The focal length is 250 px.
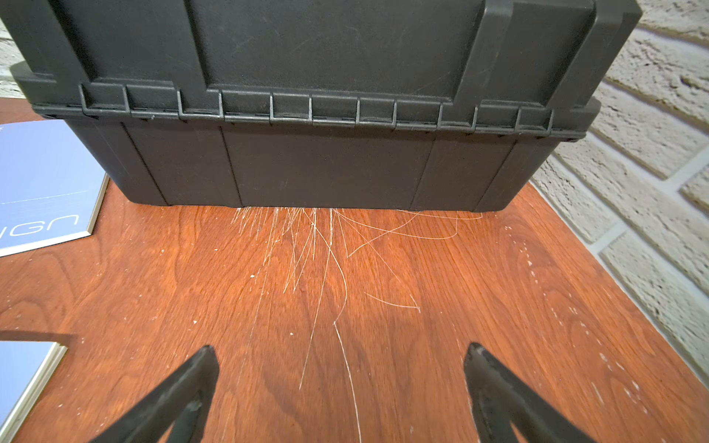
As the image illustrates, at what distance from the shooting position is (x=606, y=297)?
0.219 m

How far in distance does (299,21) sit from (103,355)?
8.88 inches

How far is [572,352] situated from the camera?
0.600 feet

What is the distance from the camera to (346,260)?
0.706ft

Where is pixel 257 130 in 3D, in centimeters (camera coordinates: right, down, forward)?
(-6.6, -6.1, 18.3)

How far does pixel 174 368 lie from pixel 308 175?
0.158 metres

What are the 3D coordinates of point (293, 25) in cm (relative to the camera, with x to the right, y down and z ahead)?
(-3.1, -10.6, 14.6)

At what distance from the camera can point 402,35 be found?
0.506 feet

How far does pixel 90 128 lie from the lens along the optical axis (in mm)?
175

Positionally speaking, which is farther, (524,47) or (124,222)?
(124,222)

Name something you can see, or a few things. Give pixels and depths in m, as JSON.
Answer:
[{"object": "black toolbox", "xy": [326, 164], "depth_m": 0.214}, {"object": "tabletop", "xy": [479, 292], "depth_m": 0.206}]

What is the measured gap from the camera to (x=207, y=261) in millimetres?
206

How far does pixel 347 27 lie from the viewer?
14.9 cm

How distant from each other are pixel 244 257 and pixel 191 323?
57 millimetres

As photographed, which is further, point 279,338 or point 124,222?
point 124,222

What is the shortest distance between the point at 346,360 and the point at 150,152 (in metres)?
0.208

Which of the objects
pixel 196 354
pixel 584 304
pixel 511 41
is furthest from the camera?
pixel 584 304

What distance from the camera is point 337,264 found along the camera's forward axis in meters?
0.212
